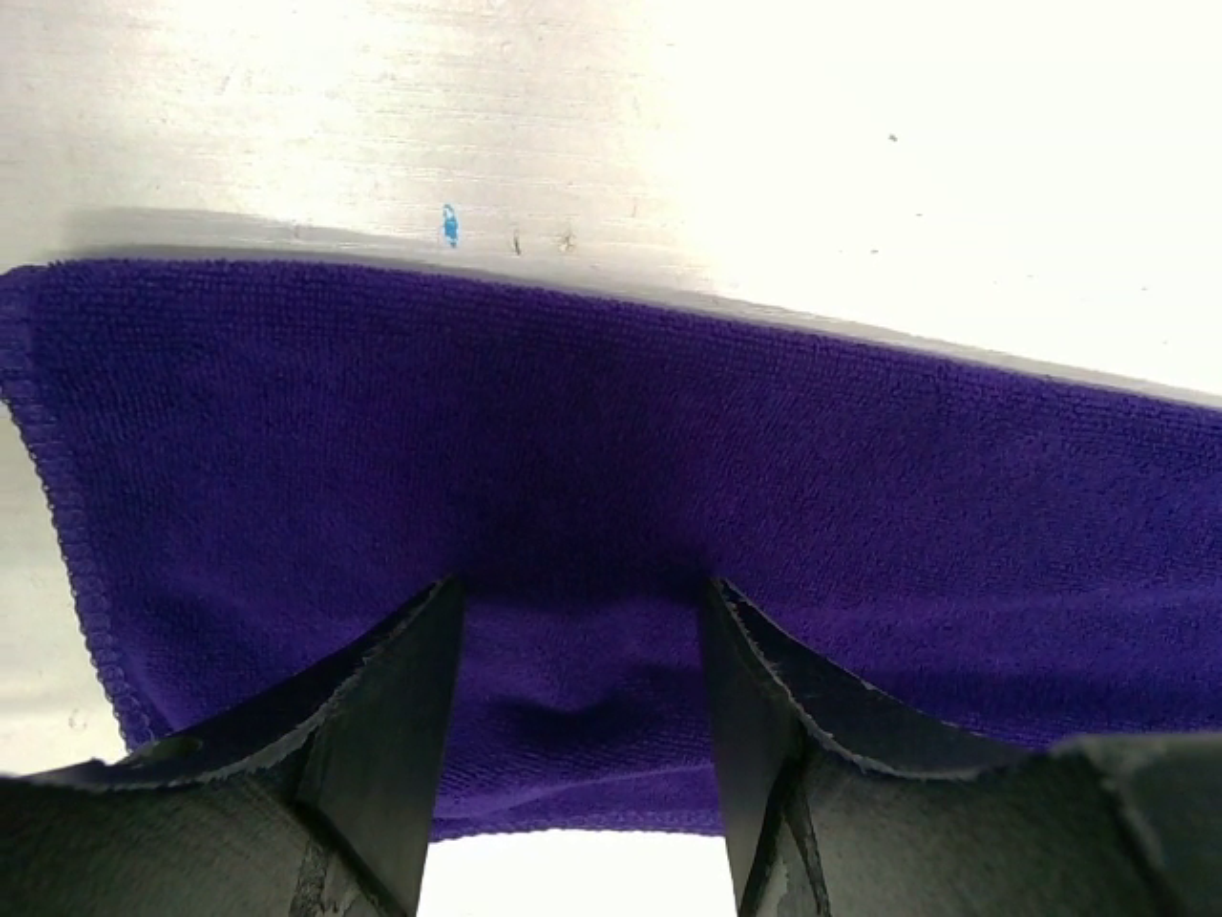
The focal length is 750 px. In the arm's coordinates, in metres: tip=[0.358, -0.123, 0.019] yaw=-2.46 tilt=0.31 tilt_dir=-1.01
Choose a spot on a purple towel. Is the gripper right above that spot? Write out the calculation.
Purple towel: pixel (273, 447)
Going straight down, the gripper lands at: (582, 570)
Gap right in the image ≈ -0.055 m
Gap up in the image ≈ 0.031 m
Image right, in the arm's axes = (cos(yaw), sin(yaw)) = (cos(-2.46), sin(-2.46)) = (-0.777, -0.630)
Image up, in the arm's axes = (-sin(yaw), cos(yaw)) = (0.630, -0.777)
Move = gap right * image right + gap up * image up = -0.055 * (-0.777, -0.630) + 0.031 * (0.630, -0.777) = (0.062, 0.011) m
New position = tip + move = (0.358, -0.123) + (0.062, 0.011) = (0.420, -0.112) m
Distance to move = sqrt(0.062^2 + 0.011^2) = 0.063 m
Lined up (within 0.02 m)? 0.063 >= 0.02, so no
